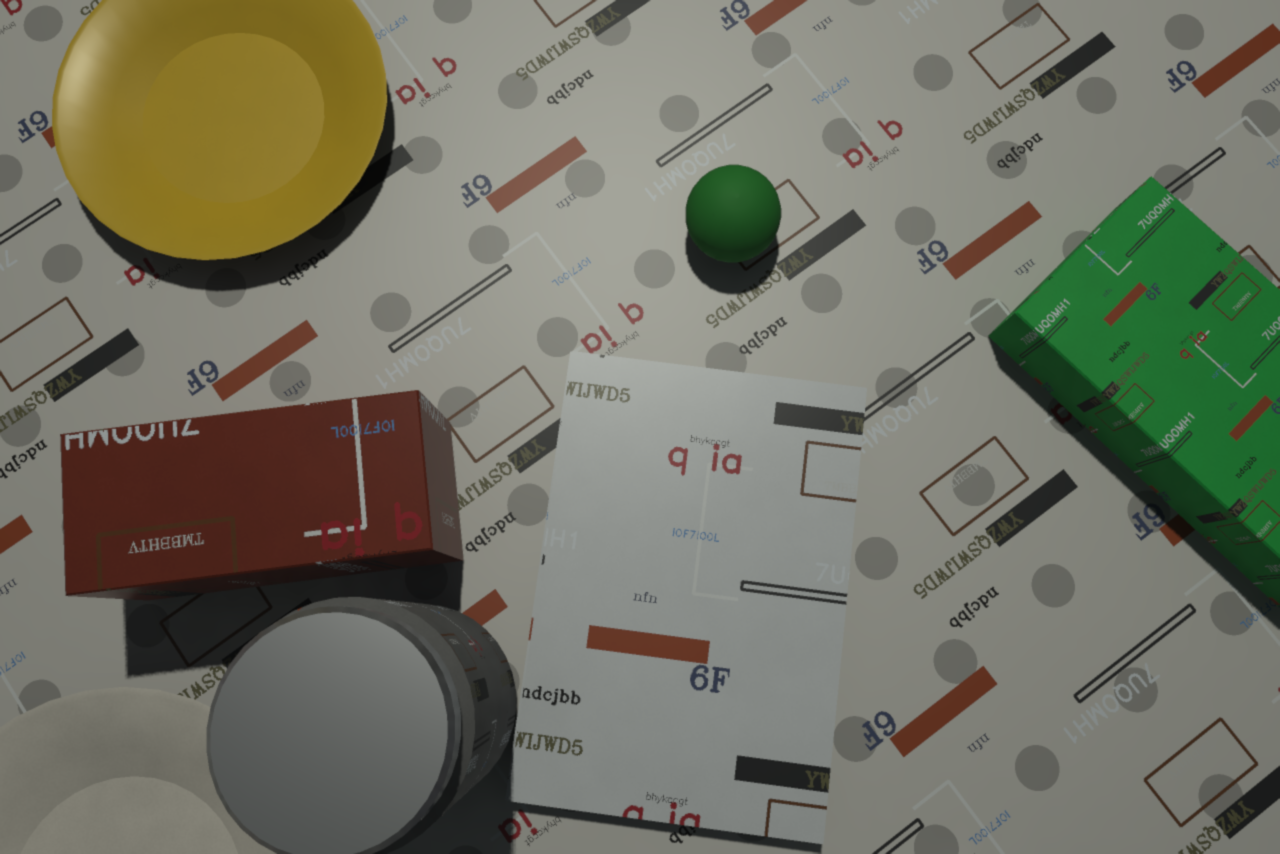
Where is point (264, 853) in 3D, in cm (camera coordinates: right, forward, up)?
(-15.5, 45.8, -17.6)

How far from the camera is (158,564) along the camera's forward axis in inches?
16.43

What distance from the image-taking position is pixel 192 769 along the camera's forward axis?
46.5cm

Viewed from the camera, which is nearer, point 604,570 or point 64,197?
point 604,570

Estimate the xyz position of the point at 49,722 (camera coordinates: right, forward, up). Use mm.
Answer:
(-245, 460, -123)

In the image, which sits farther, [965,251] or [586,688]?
[965,251]

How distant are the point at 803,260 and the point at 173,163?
0.977 feet

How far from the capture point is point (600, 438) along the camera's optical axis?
0.486m

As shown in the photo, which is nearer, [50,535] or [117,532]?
[117,532]

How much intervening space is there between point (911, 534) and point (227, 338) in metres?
0.322

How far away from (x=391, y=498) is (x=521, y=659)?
10.4 centimetres

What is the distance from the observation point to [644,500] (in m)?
0.481

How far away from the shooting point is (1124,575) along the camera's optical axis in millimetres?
485

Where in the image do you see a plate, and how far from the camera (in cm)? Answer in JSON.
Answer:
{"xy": [218, 119], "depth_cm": 52.2}

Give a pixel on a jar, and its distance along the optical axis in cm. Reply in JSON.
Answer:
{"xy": [357, 724], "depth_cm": 34.0}

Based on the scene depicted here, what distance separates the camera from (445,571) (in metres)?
0.488

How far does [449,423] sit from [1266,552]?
349 millimetres

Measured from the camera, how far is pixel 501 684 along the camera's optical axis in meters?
0.433

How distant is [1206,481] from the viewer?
1.487 ft
